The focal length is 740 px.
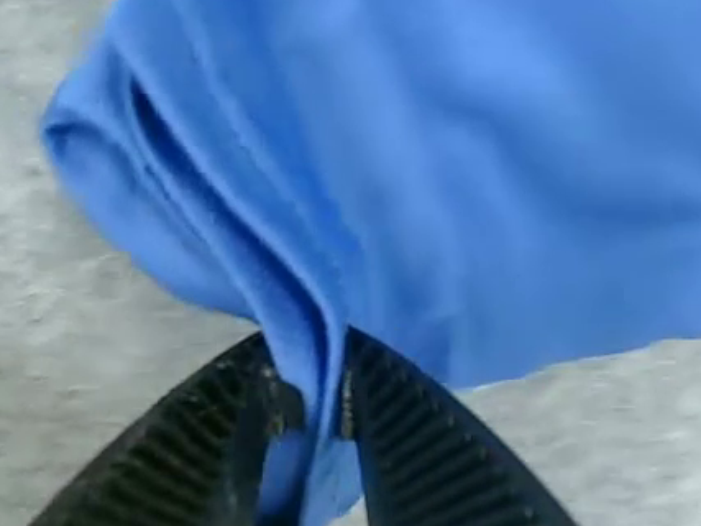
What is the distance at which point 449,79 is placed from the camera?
155 mm

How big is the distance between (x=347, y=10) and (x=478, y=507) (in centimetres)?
9.8

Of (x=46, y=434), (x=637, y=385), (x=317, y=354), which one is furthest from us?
(x=637, y=385)

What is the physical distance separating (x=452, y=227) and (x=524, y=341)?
0.135 feet

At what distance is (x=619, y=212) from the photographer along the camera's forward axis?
0.178 meters

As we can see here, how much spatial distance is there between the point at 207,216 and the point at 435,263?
0.060 m

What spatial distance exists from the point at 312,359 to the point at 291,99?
54mm

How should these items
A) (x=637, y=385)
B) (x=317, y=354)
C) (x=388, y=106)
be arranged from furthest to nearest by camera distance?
(x=637, y=385) → (x=388, y=106) → (x=317, y=354)

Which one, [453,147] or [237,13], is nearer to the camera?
[237,13]

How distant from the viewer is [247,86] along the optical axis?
14.3 centimetres

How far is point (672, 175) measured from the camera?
174 millimetres

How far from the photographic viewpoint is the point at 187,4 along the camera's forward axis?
0.134m

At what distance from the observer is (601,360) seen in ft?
0.706

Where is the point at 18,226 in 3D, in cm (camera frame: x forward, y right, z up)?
(16.0, -7.2, 0.8)

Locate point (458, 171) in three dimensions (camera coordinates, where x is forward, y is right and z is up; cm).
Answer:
(16.6, 2.4, 2.0)

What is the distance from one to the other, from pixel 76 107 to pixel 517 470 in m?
0.100

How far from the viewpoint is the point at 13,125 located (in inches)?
5.88

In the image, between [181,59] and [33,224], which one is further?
[33,224]

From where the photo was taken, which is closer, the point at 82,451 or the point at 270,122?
the point at 270,122

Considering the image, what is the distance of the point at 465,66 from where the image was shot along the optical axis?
0.154 meters

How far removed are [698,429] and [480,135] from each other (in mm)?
138

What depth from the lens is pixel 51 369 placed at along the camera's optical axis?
180 millimetres

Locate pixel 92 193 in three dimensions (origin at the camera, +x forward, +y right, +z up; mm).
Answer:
(150, -52, 14)
